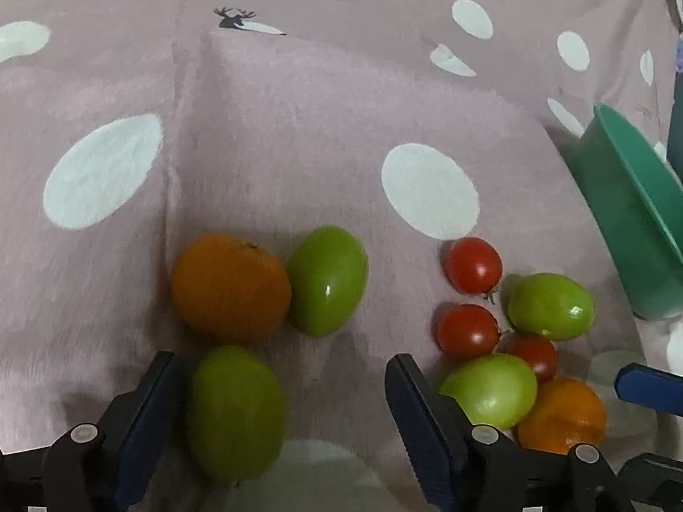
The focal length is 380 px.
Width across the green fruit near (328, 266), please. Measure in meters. Maybe 0.033 m.
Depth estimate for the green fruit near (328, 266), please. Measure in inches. Roughly 5.7 in.
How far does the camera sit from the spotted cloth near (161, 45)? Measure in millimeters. 209 mm or so.
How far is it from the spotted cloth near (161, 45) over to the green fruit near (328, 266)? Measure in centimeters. Somewhere around 18.5 cm.
